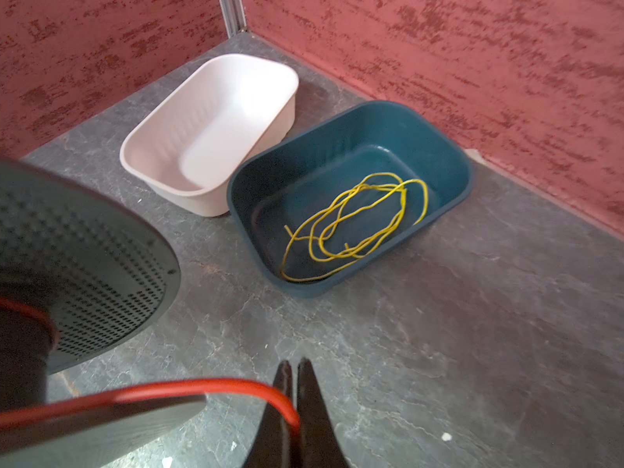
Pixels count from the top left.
What is the full left/right, up/down, forward/back move of the jaws toward the white tub at [225, 116] (m)? Round it. Answer in a sentence. That's 0.10 metres left, 0.04 metres up and 0.41 metres forward.
